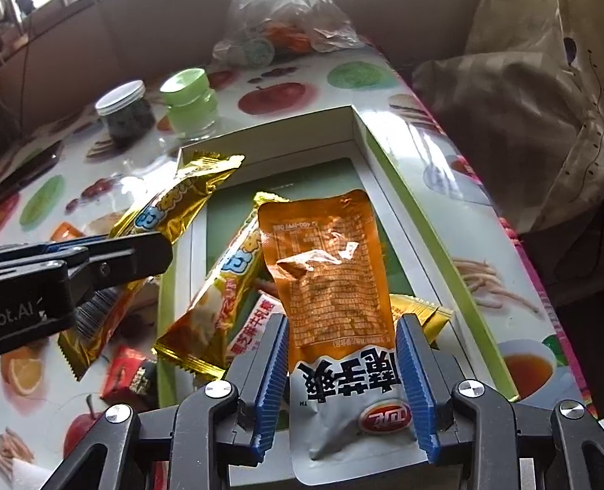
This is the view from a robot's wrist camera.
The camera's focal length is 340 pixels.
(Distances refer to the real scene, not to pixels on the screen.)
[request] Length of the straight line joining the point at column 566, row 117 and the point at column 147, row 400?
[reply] 60.9cm
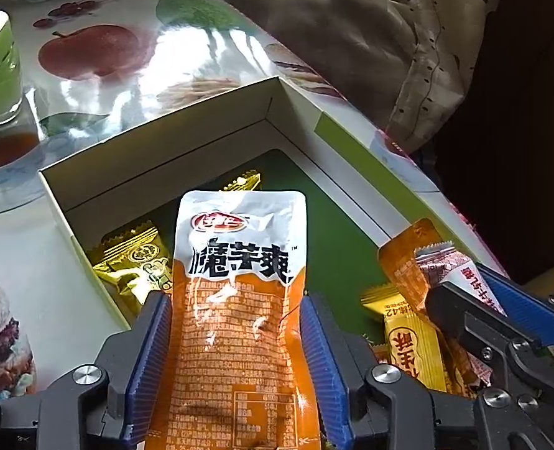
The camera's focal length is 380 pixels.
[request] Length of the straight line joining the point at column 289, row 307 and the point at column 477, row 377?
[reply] 9.4cm
